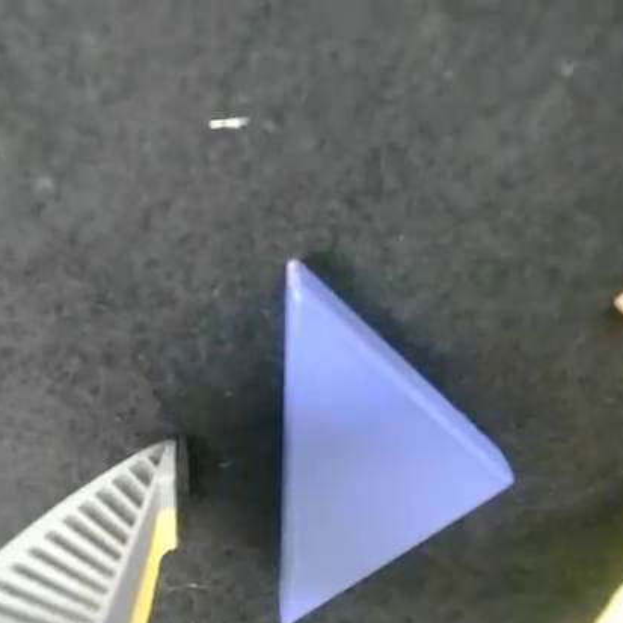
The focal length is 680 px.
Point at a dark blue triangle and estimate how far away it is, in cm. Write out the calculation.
Position in the image: (362, 453)
Edge pixels: (283, 442), (496, 446)
Size in the image = sqrt((496 - 283)^2 + (446 - 442)^2) = 213 px
Physical size: about 3.2 cm
Depth = focal length * physical size / size in the image = 680 * 3.2 / 213 = 10.2 cm
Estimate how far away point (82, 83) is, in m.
0.082
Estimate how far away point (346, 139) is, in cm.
8.4
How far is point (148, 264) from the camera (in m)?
0.094
